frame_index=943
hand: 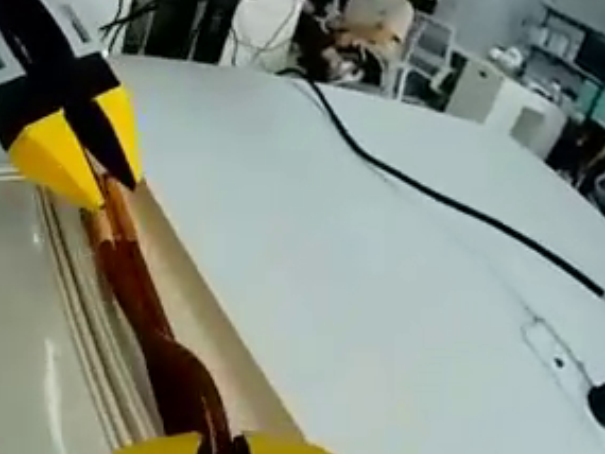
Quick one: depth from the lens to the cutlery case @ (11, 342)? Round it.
Roughly 0.15 m
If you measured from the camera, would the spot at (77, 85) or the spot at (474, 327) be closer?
The spot at (77, 85)
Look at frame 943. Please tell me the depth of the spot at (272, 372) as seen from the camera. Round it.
Roughly 0.19 m
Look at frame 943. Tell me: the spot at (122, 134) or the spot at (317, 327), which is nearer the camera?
The spot at (122, 134)
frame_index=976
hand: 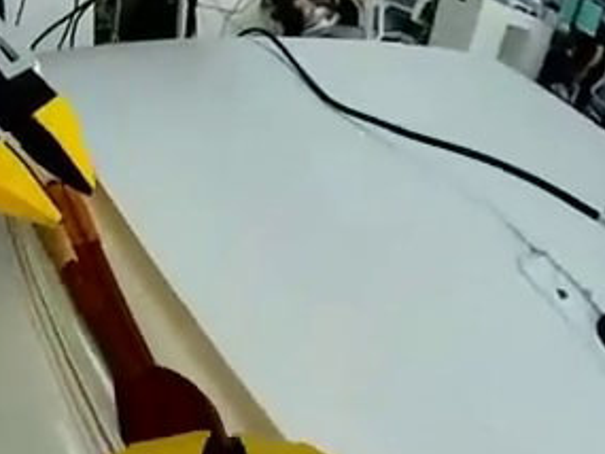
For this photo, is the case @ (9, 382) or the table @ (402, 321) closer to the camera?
The case
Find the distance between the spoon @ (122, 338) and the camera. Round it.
Roughly 0.17 m
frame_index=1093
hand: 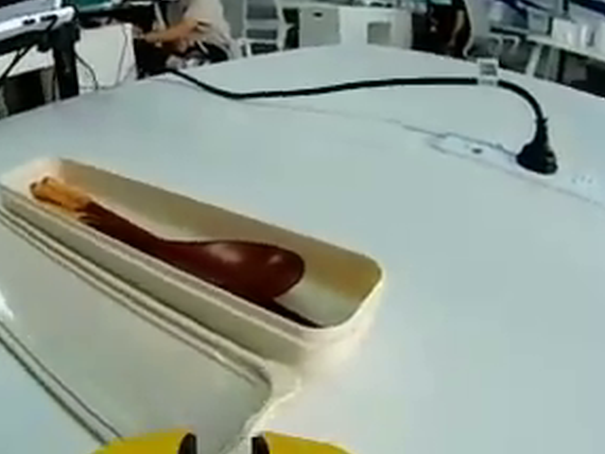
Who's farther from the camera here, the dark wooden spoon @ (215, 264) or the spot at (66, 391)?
The dark wooden spoon @ (215, 264)
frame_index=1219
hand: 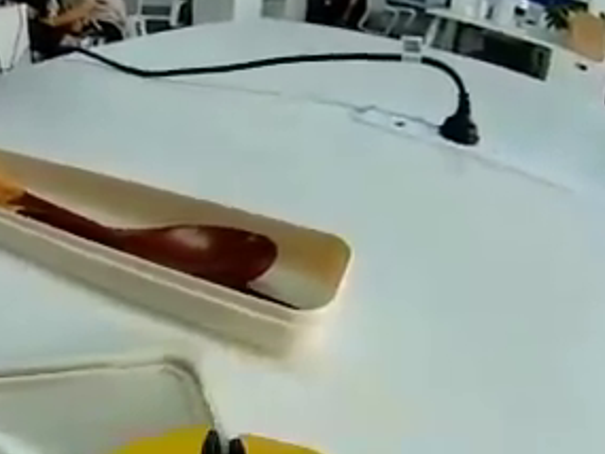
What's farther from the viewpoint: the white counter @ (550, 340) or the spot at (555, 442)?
The white counter @ (550, 340)
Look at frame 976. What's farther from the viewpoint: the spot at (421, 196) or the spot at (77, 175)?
The spot at (421, 196)
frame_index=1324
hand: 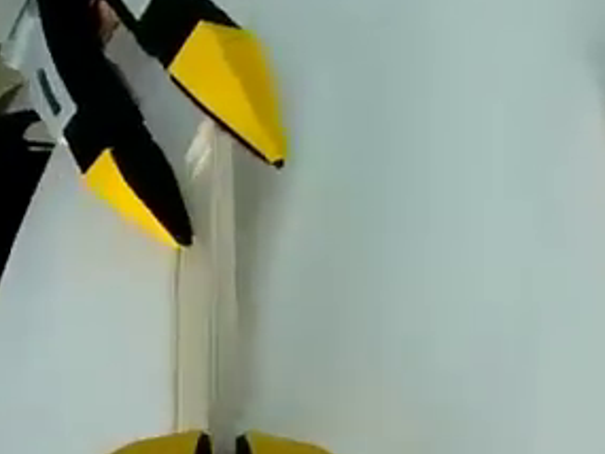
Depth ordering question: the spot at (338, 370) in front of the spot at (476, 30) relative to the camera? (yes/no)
Yes
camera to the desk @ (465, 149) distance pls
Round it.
Roughly 0.17 m
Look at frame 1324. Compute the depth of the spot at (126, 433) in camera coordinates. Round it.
Roughly 0.15 m
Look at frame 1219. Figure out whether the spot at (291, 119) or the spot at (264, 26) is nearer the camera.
The spot at (291, 119)
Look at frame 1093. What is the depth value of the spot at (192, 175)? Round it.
Roughly 0.30 m
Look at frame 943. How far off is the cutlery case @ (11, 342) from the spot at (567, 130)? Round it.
Roughly 4.09 m
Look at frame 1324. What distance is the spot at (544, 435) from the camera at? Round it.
Roughly 0.12 m
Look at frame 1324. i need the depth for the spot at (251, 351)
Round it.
Roughly 0.15 m
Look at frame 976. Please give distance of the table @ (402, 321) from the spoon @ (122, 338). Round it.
Roughly 0.14 m
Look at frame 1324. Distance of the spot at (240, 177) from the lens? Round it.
Roughly 0.18 m
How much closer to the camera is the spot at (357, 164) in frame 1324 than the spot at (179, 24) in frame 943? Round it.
1.97 m
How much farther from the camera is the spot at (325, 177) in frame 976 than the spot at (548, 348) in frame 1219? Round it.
0.15 m
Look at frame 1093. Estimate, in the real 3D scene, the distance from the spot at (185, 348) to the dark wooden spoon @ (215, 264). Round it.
Roughly 0.04 m
